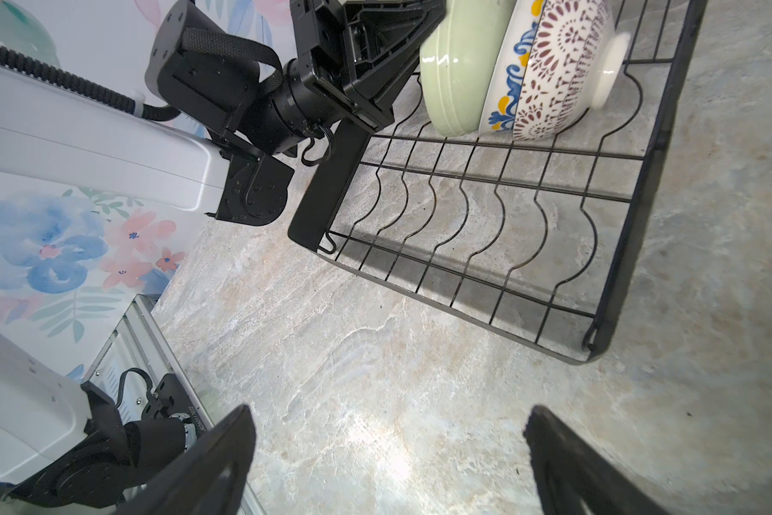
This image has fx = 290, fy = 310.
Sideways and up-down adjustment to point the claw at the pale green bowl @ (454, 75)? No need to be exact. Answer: 45 mm to the right and 105 mm up
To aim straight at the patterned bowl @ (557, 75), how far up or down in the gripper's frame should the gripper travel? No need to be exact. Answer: 105 mm up
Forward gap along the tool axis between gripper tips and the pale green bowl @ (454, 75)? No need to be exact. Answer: roughly 197 mm
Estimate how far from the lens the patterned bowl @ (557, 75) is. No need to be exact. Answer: roughly 214 mm
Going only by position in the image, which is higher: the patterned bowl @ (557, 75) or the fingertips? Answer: the patterned bowl @ (557, 75)
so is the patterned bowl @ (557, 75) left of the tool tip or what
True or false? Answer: false
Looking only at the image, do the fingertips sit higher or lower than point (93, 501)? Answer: higher
